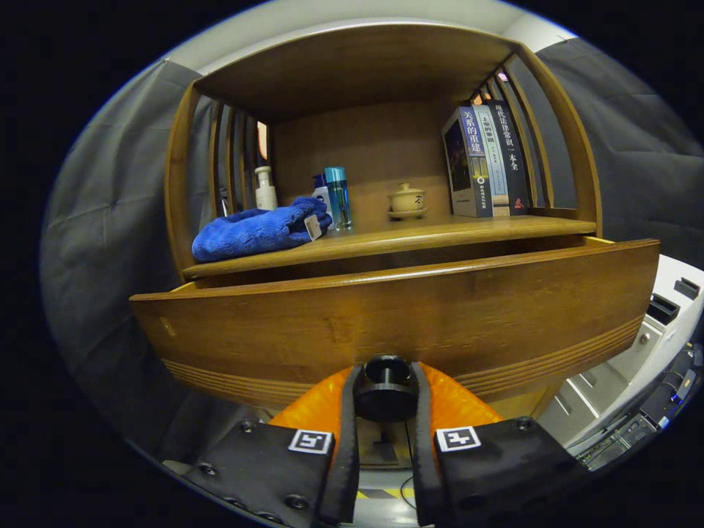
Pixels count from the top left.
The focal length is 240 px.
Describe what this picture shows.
A fisheye view shows a gripper at the round knob of a partly open wooden drawer, below a shelf holding a blue cloth, bottles, a small lidded cup and some books.
Farther one, the brown wooden drawer @ (394,323) or the spot at (212,391)? Tell me briefly.
My answer is the spot at (212,391).
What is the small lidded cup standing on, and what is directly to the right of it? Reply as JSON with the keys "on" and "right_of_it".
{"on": "wooden shelf", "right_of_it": "upright books"}
The spot at (299,178) farther than the spot at (542,157) by? Tell me briefly.
345 mm, approximately.
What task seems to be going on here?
The gripper seems to be opening or closing a drawer by its knob.
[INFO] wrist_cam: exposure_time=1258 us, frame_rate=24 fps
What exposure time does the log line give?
The exposure time is 1258 us.
